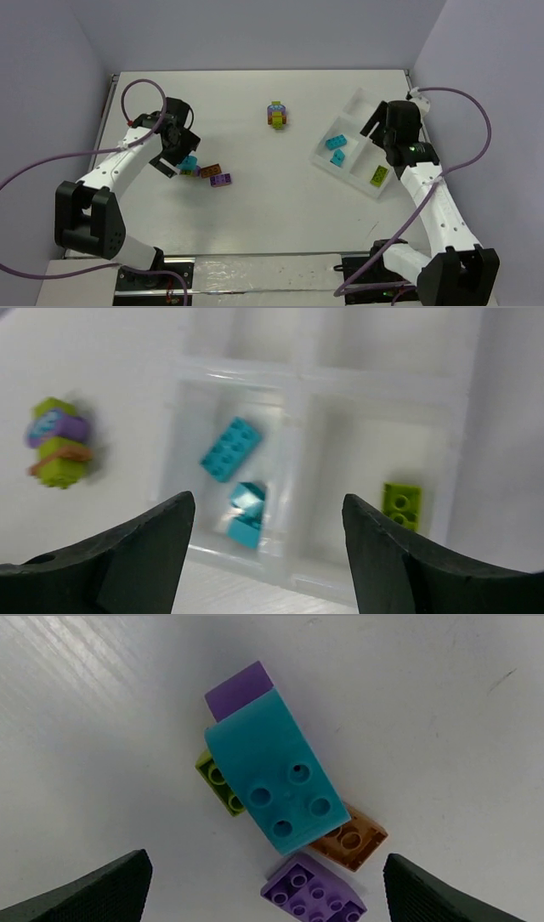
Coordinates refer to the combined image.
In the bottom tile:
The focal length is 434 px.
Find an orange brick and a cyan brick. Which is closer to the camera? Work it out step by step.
Orange brick: pixel (355, 840), depth ~ 25.7 cm
Cyan brick: pixel (275, 785), depth ~ 15.3 cm
Comparison: 15.3 < 25.7
Closer: cyan brick
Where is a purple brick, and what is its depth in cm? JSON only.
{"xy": [313, 895], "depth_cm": 25.5}
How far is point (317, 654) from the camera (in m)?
0.208
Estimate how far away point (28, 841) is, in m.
0.232
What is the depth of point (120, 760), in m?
0.218
